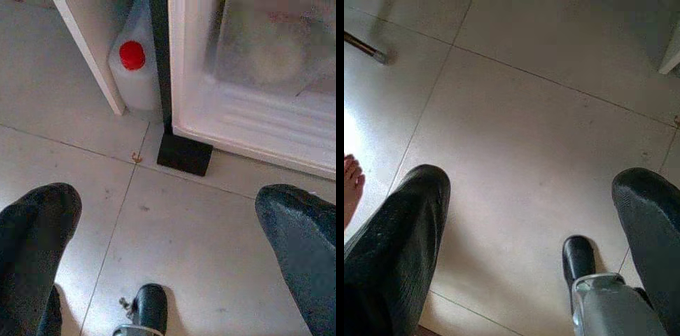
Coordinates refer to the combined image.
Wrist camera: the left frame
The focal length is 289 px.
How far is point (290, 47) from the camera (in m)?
0.464
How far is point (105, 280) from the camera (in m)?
0.602
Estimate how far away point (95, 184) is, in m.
0.639
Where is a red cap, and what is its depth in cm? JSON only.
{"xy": [132, 64], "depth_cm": 45.6}
